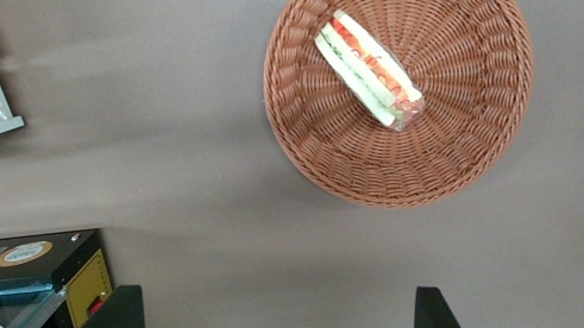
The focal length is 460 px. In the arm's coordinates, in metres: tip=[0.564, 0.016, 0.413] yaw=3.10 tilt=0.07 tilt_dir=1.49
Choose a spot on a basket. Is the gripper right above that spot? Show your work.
Basket: at (475, 69)
Where the gripper would land: (305, 113)
Offset right in the image ≈ 0.199 m
Offset up in the image ≈ 0.050 m
Image right, in the arm's axes = (cos(yaw), sin(yaw)) = (cos(3.10), sin(3.10)) = (-0.999, 0.042)
Image up, in the arm's axes = (-sin(yaw), cos(yaw)) = (-0.042, -0.999)
Move = offset right × image right + offset up × image up = 0.199 × (-0.999, 0.042) + 0.050 × (-0.042, -0.999) = (-0.201, -0.042) m
Target = tip + move = (0.564, 0.016) + (-0.201, -0.042) = (0.363, -0.026) m
Length of the move = √((-0.201)² + (-0.042)²) = 0.205 m
Lined up (within 0.02 m)? 0.205 ≥ 0.02, so no
